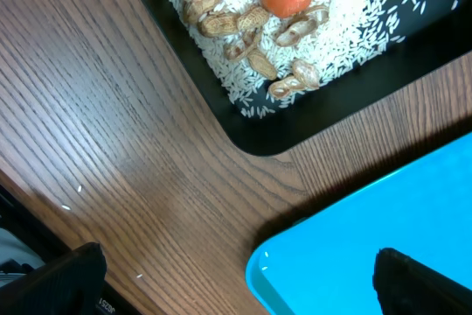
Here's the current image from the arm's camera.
The arm's lateral step to align the jaws with the black tray at (447,34) is 126 millimetres to the right.
For the fingers to point right at the black tray at (447,34), the wrist-cam view says move up.
